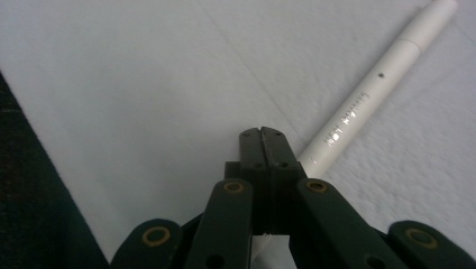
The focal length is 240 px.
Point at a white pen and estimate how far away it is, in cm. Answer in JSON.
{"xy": [371, 95], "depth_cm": 11.4}
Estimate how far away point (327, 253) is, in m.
0.053
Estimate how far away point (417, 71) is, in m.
0.113
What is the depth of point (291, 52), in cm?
11.9
